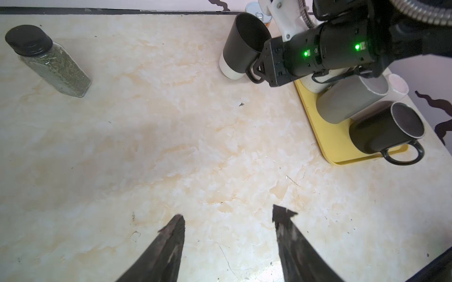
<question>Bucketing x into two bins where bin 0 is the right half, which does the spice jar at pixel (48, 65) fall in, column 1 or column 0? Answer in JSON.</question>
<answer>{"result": "column 1"}</answer>
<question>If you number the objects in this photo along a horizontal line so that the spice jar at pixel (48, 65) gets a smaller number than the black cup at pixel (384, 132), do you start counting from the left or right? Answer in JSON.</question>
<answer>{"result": "left"}</answer>
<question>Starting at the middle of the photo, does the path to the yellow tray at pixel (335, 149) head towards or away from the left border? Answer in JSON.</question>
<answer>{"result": "away from"}</answer>
